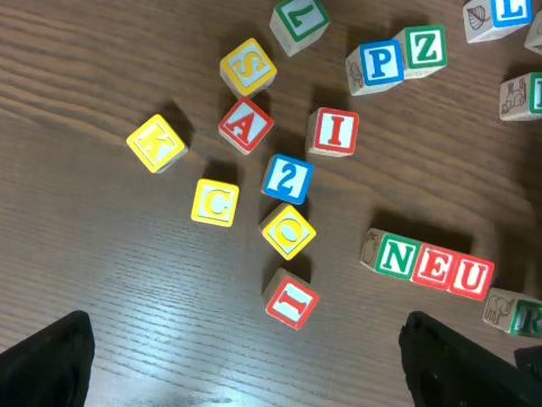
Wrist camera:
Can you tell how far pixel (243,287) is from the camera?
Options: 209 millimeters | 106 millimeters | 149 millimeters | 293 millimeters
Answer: 293 millimeters
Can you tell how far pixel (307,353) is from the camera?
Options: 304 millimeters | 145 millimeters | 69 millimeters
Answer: 304 millimeters
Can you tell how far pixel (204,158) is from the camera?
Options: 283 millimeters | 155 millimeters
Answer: 283 millimeters
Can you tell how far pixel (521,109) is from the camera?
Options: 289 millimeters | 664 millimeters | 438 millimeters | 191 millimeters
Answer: 289 millimeters
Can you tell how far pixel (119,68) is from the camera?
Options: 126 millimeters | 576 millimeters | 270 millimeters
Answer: 270 millimeters
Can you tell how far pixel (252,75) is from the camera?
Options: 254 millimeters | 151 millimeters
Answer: 254 millimeters
